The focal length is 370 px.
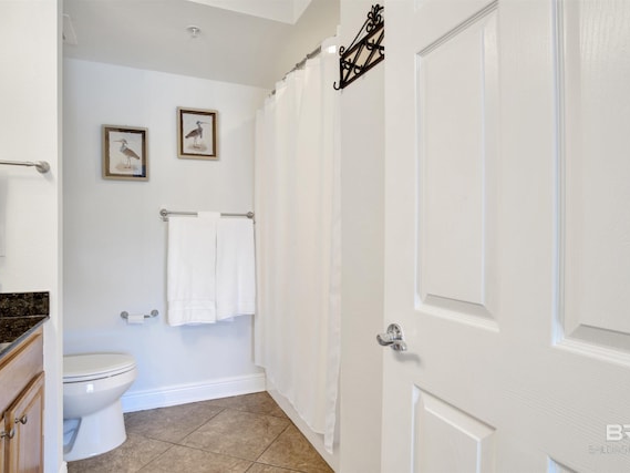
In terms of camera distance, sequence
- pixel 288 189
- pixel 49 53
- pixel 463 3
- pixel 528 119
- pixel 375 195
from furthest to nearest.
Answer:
1. pixel 288 189
2. pixel 49 53
3. pixel 375 195
4. pixel 463 3
5. pixel 528 119

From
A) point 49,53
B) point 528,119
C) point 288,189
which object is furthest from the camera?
point 288,189

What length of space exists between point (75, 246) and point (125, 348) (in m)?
0.74

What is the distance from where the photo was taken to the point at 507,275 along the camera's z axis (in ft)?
2.04

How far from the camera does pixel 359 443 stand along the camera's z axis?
134cm

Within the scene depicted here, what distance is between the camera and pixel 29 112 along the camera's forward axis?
1606 mm

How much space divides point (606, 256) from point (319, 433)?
174 cm

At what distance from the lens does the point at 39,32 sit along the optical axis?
161cm

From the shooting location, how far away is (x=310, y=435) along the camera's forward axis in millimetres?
2109

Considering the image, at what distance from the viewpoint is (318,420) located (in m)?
1.82

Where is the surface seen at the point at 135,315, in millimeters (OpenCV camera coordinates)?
(-1199, 526, 2541)

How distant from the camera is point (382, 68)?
3.82 feet

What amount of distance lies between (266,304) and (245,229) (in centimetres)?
56

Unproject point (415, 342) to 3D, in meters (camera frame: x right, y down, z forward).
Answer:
(0.23, 0.24, 0.85)

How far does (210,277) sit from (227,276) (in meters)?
0.11

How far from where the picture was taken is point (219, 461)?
1950 millimetres

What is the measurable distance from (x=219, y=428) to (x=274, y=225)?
1.29 meters

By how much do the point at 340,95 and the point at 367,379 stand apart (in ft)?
3.55

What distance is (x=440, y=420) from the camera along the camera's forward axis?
0.77m

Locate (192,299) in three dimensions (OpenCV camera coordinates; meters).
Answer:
(-0.84, 0.43, 2.58)

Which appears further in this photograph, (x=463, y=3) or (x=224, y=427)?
(x=224, y=427)

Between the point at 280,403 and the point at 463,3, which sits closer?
the point at 463,3

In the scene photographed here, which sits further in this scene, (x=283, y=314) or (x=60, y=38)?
(x=283, y=314)
